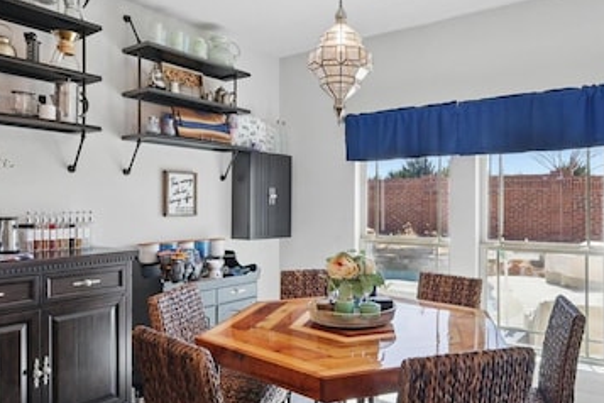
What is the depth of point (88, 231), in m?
3.282
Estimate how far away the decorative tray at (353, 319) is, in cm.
218.2
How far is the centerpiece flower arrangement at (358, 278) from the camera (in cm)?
223.0
